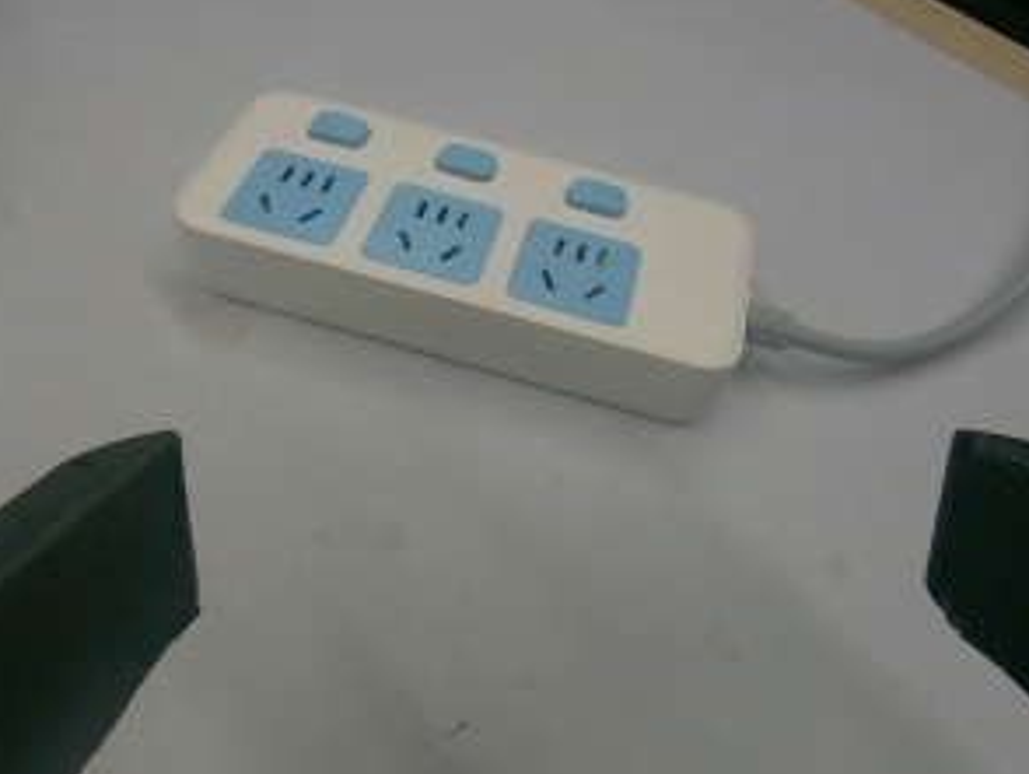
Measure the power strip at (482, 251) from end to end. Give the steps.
True span ~ 16.3 cm
Edge pixels: (199, 171), (745, 327)
Apparent span = sqrt((745 - 199)**2 + (327 - 171)**2) = 568 px
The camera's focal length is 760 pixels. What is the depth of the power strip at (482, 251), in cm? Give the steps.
Depth = focal length * true span / apparent span = 760 * 16.3 / 568 = 21.8 cm
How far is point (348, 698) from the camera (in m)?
0.173
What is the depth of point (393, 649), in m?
0.181
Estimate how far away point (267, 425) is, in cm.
21.1
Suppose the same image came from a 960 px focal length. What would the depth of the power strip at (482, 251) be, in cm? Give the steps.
Depth = focal length * true span / apparent span = 960 * 16.3 / 568 = 27.5 cm
